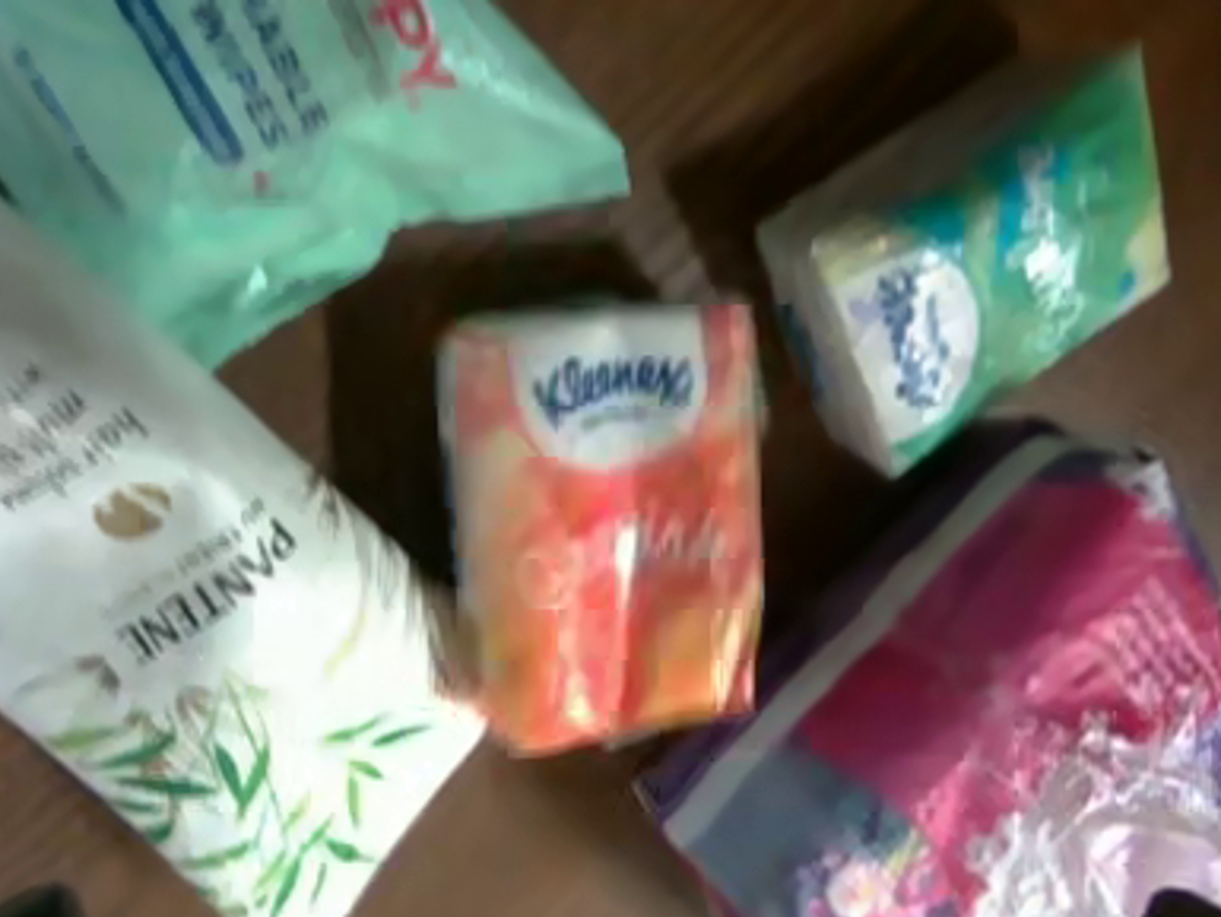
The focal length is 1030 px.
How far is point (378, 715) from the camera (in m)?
0.17
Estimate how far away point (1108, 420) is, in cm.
25.2
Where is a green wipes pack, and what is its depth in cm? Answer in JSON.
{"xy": [258, 128], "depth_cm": 13.2}
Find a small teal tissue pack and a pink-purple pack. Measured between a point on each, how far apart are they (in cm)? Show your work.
Small teal tissue pack: at (962, 261), depth: about 18.1 cm
Pink-purple pack: at (987, 778), depth: about 19.6 cm
Difference in the image plane: about 9.5 cm
Depth difference = 19.6 - 18.1 = 1.5 cm
Distance = sqrt(difference in the image plane^2 + depth difference^2) = sqrt(9.5^2 + 1.5^2) = 9.6 cm
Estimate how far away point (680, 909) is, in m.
0.25
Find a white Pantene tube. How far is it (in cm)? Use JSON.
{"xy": [11, 544], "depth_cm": 14.3}
